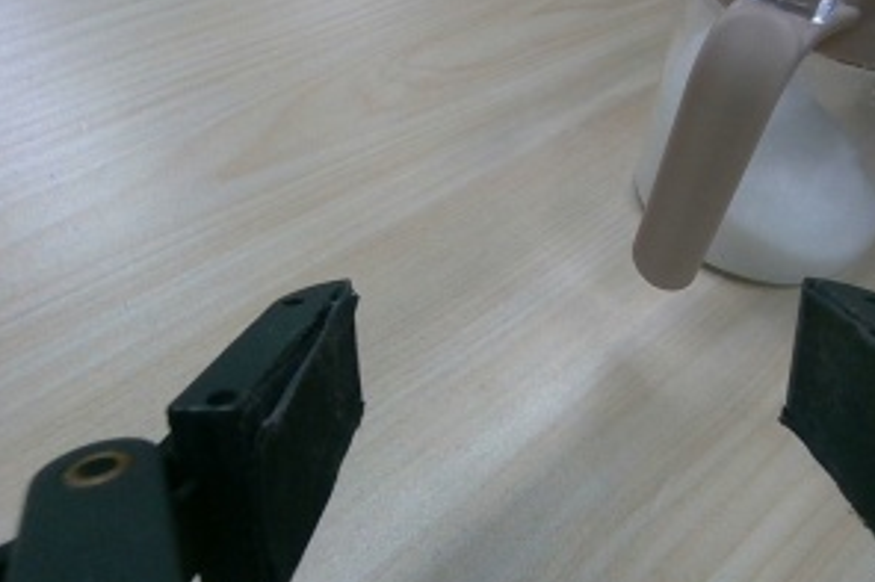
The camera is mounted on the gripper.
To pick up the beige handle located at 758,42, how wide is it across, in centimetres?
Roughly 1.7 cm.
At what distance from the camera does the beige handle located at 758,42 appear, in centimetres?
Roughly 11.9 cm.
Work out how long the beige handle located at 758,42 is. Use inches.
Approximately 2.6 in.
